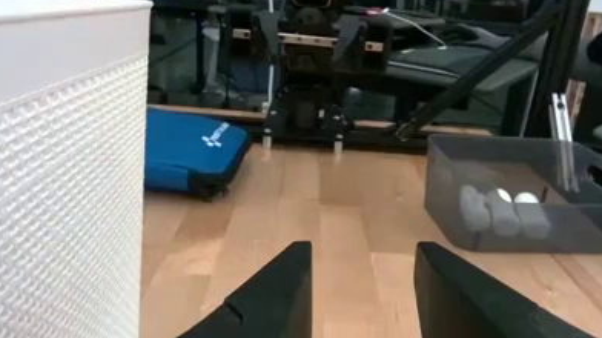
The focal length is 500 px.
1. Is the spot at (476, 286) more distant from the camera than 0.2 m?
Nope
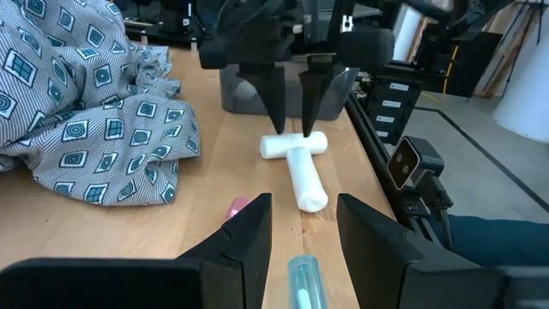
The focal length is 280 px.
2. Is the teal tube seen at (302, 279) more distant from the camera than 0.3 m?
Nope
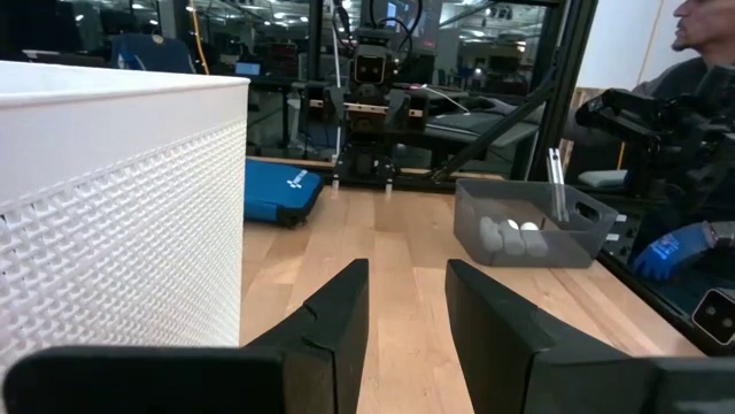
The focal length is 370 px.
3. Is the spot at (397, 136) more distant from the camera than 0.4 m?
Yep
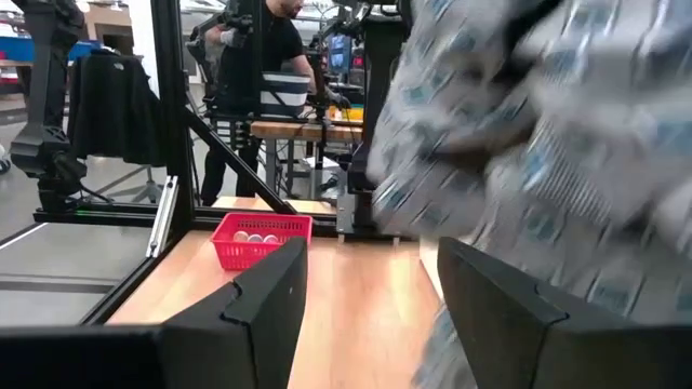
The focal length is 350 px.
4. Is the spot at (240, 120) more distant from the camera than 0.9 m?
Yep
